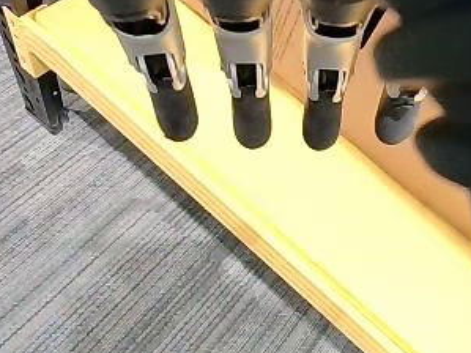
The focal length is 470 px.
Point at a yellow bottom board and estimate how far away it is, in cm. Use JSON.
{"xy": [378, 265], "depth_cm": 47.6}
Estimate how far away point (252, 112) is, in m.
0.18
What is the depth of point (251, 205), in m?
0.46
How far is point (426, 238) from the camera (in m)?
0.50
